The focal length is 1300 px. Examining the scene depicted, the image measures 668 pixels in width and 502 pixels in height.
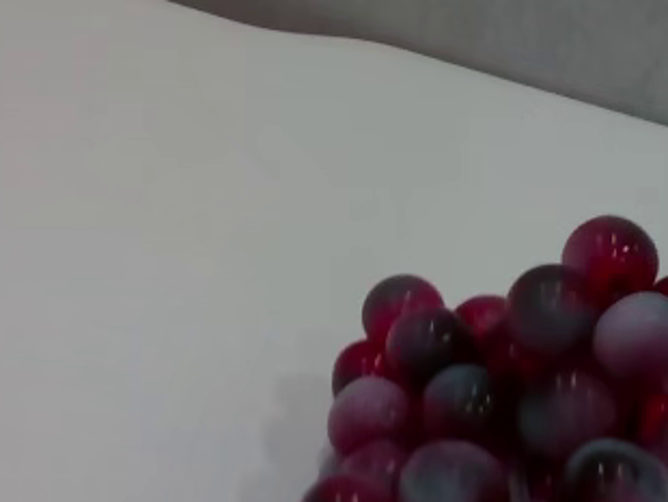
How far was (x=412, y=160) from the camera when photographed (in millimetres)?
474

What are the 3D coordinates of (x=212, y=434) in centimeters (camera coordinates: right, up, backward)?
(-2.9, -4.4, -31.3)

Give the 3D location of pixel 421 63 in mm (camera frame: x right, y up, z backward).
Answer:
(37, 79, -554)

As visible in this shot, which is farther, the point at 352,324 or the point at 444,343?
the point at 352,324

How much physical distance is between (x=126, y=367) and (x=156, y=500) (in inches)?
1.98

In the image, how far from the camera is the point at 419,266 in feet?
1.345

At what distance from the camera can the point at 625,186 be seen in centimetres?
49.3

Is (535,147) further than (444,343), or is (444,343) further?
(535,147)

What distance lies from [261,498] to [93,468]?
0.039 m

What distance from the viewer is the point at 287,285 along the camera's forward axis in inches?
15.04

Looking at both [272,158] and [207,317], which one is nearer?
[207,317]

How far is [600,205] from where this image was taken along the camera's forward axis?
47.5cm

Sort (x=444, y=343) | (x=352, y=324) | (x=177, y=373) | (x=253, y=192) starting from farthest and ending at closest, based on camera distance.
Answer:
1. (x=253, y=192)
2. (x=352, y=324)
3. (x=177, y=373)
4. (x=444, y=343)

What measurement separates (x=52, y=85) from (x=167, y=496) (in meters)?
0.221

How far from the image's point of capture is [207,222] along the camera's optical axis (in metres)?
0.403

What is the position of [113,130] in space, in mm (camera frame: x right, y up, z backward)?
(-75, 41, -445)

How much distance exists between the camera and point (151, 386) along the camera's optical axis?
324 millimetres

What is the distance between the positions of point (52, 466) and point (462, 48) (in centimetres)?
32.5

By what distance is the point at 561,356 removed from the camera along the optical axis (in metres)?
0.265

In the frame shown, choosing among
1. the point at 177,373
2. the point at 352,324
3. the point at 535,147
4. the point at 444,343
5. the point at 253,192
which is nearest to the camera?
the point at 444,343

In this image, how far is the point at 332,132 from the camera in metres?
0.483

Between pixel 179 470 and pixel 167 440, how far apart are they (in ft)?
0.036

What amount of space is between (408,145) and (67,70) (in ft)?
0.422
